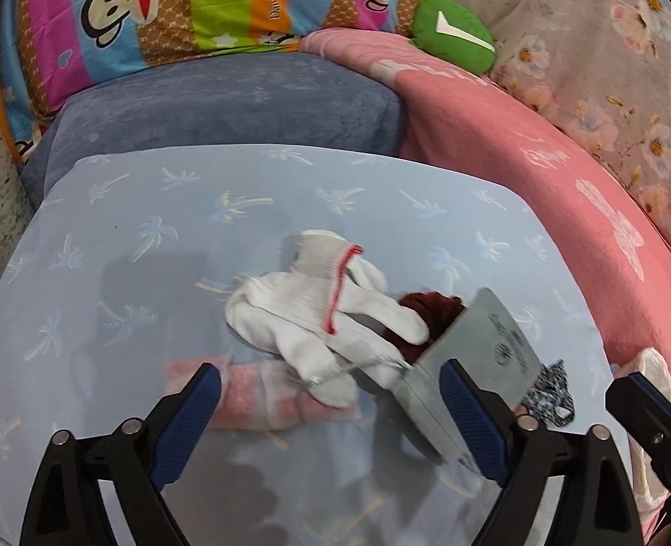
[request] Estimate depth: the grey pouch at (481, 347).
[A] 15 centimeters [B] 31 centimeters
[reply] [A]
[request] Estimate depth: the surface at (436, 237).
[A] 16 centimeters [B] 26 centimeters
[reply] [B]
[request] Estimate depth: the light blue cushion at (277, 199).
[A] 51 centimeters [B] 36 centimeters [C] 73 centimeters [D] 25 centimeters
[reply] [D]
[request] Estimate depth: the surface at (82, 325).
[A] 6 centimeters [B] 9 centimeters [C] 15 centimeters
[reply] [C]
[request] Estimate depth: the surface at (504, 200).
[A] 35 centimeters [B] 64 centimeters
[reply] [A]
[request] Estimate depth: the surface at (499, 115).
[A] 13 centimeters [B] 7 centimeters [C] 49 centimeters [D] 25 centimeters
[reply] [C]
